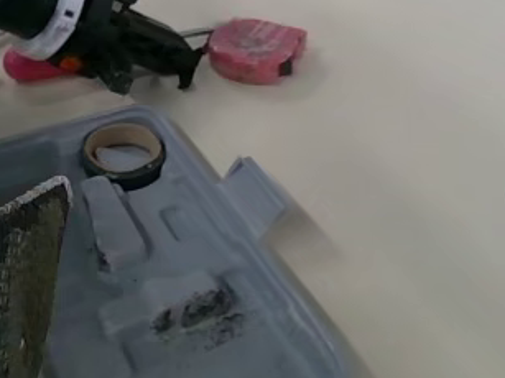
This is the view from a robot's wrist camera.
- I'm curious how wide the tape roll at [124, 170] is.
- About 0.042 m
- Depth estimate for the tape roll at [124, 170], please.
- About 0.329 m
